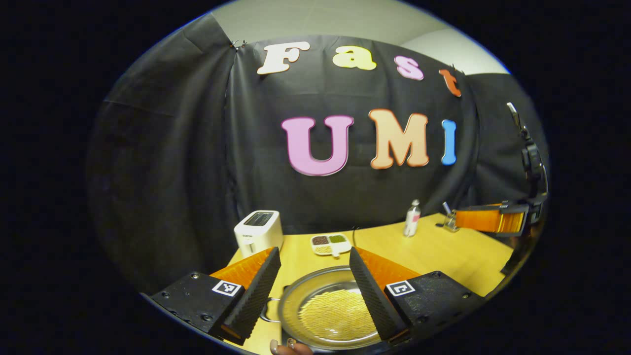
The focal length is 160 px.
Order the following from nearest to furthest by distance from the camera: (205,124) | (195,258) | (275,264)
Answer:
(275,264)
(195,258)
(205,124)

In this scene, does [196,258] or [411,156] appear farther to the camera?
[411,156]

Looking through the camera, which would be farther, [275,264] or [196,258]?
[196,258]

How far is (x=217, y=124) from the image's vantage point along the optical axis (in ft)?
1.959

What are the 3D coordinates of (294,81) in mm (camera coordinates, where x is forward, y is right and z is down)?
(607, -104, -543)

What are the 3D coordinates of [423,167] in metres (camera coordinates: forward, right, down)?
(0.669, 0.548, -0.081)

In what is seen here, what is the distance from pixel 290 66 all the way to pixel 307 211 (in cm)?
84.1

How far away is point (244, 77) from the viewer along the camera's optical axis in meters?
0.595

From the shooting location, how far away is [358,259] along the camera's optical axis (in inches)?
4.60

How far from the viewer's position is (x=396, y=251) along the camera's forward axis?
0.497 m

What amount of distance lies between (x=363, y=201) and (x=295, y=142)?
43.6 centimetres

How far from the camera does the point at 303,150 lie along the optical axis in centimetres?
68.0

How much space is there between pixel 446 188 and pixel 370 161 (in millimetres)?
549

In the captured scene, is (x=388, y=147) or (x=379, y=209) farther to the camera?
(x=379, y=209)

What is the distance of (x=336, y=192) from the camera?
2.335ft

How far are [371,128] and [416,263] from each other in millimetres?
646

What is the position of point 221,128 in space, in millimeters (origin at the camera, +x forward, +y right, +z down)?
(628, -456, -288)

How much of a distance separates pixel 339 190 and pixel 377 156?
24.7 cm

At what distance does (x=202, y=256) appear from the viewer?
0.477 m

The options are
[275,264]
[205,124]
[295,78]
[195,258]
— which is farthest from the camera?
[295,78]

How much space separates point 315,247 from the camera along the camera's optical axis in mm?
563

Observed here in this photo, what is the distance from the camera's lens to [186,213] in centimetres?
44.0

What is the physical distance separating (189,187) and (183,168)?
0.087 meters
